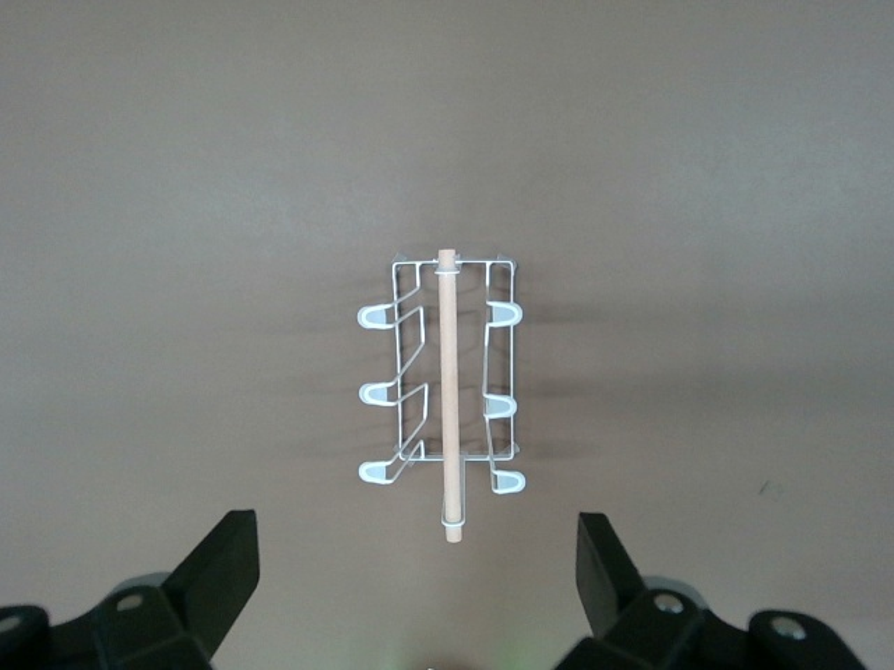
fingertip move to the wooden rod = 1 cm to the right; 11 cm up; 27 cm forward.
